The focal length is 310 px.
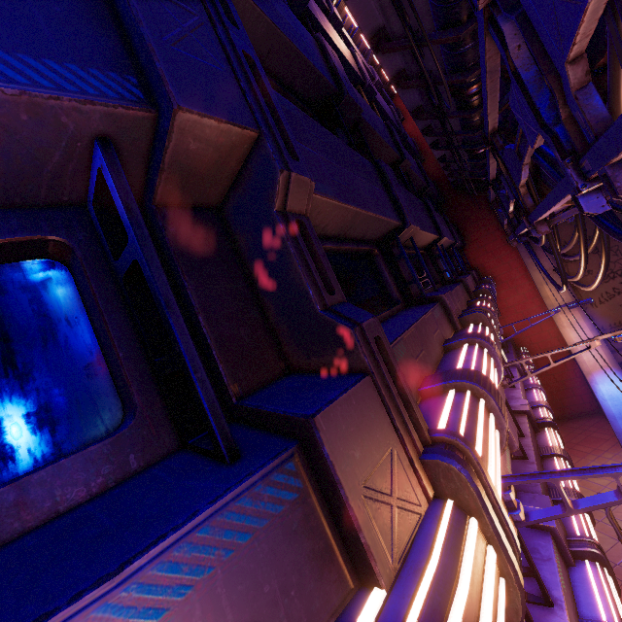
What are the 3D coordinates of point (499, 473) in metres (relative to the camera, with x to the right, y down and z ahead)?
(1.41, 1.22, 2.33)

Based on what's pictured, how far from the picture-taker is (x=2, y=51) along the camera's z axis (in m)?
1.18

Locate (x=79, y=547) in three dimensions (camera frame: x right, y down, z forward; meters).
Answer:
(-0.79, 0.80, 1.06)

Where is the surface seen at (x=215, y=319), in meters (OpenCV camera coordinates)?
(-0.55, 0.05, 1.79)

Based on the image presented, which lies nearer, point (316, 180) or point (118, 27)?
point (118, 27)

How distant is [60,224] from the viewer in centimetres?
158

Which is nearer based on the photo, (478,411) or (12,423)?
(12,423)

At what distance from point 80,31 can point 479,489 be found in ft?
9.51

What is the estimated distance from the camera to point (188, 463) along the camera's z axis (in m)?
1.42

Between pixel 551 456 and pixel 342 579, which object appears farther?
pixel 551 456

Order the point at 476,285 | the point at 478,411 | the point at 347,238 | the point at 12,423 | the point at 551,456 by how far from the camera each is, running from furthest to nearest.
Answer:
the point at 476,285, the point at 551,456, the point at 347,238, the point at 478,411, the point at 12,423

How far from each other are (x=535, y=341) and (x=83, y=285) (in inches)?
872

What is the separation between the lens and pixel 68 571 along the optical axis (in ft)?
3.17

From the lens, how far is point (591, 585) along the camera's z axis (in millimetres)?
5254

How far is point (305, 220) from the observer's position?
6.86ft

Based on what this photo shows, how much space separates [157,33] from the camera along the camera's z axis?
4.90ft

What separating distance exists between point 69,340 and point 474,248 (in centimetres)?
2124

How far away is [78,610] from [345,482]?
91 centimetres

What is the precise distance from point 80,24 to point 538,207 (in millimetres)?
6442

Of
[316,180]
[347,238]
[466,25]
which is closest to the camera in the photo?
[316,180]

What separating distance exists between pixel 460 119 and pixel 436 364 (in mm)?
8623

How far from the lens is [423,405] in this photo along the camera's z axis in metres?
3.02

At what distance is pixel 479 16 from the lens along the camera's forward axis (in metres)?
3.57
